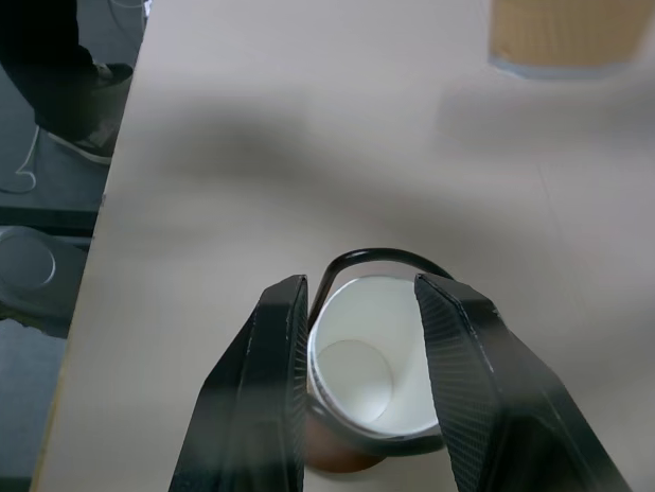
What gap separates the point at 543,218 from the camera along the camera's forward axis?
36.5 centimetres

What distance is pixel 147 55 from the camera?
388 mm

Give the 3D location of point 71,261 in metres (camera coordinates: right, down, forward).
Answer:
(-0.248, 0.015, 0.400)

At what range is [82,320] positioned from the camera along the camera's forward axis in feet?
0.882

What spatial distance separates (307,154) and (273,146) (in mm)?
29

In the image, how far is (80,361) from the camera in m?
0.257

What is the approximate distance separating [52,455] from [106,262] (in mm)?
122

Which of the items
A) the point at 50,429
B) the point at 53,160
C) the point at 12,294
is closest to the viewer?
the point at 50,429

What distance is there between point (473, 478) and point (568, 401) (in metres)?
0.020

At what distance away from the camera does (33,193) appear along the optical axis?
1.186m

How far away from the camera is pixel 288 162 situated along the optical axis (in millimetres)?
350

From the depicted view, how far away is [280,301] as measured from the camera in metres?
0.080

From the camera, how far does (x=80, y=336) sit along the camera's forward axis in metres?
0.264

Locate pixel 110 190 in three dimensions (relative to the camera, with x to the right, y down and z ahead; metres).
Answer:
(-0.165, -0.042, 0.315)

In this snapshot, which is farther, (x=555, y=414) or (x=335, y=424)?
(x=335, y=424)

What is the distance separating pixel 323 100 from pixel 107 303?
253 mm

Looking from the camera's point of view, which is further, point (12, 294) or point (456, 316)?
point (12, 294)

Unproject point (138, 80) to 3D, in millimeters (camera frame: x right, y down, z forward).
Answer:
(-170, -149, 373)

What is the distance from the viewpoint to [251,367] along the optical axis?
66 mm

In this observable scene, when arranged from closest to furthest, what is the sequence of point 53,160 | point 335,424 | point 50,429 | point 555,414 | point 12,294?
point 555,414
point 335,424
point 50,429
point 12,294
point 53,160

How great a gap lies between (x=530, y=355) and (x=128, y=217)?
0.992 feet

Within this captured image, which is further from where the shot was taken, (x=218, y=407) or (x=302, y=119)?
(x=302, y=119)

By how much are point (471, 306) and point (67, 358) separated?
0.269 metres
